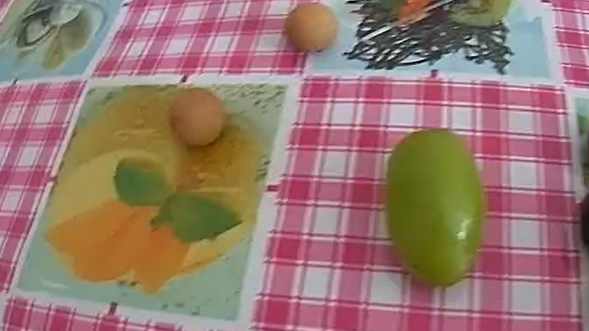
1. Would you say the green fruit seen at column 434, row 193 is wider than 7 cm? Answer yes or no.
No
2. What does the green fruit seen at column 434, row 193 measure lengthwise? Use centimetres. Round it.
Roughly 6 cm
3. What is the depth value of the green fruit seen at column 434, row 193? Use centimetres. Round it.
Roughly 18 cm
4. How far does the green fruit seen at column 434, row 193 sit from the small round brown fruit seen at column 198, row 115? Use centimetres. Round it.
Roughly 11 cm
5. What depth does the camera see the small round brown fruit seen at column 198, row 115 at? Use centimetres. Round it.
Roughly 22 cm
